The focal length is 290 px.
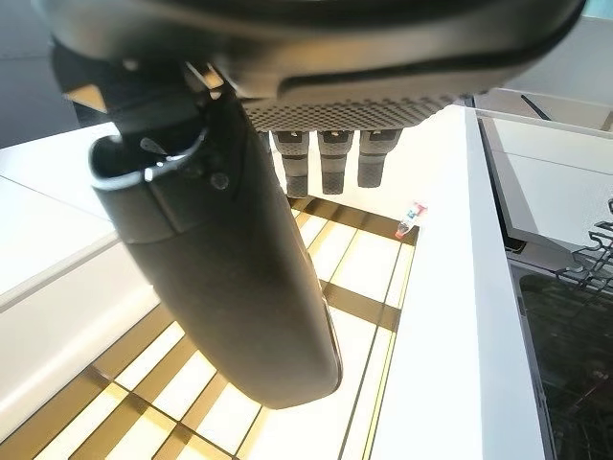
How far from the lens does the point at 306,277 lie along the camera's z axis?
0.077m

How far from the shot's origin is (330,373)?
91 mm

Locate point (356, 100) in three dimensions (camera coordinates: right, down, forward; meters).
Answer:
(0.012, -0.034, 0.070)

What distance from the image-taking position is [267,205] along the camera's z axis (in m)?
0.065

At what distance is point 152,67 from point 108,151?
0.058 ft

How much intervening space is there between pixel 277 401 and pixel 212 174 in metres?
0.073

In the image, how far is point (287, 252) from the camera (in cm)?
7.0

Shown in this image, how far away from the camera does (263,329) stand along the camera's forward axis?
7.0 centimetres

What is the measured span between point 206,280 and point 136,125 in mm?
32

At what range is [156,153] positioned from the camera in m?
0.055

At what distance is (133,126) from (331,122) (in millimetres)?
57

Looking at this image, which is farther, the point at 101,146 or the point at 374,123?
the point at 374,123

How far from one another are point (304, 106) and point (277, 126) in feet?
0.074

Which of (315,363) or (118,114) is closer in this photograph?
(118,114)

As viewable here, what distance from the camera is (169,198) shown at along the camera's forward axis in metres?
0.054

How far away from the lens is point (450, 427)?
172mm

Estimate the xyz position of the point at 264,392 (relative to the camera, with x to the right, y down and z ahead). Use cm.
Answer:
(-1.2, 4.5, 8.7)

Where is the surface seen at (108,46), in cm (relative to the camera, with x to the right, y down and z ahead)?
(-3.2, -3.1, 4.6)

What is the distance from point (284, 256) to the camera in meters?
0.069

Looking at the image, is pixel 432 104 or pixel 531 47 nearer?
pixel 531 47
